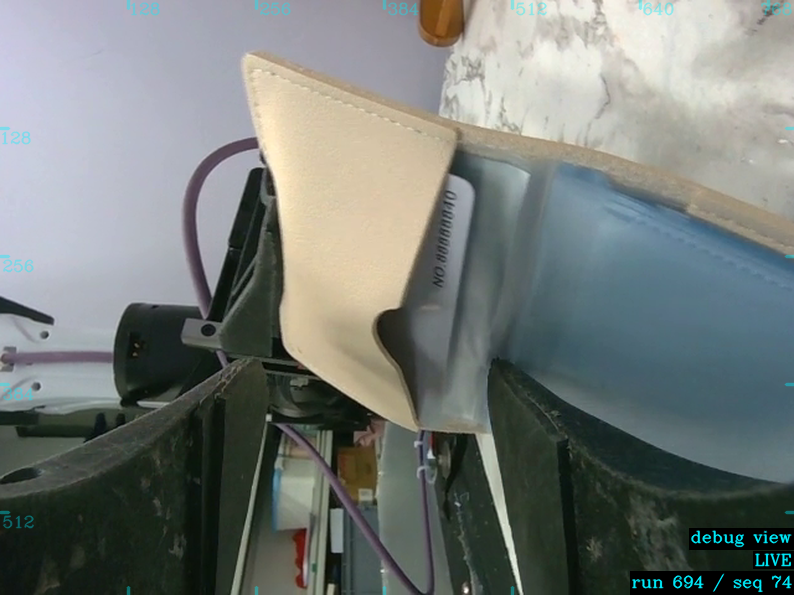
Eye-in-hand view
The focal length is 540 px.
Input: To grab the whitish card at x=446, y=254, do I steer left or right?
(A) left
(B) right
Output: B
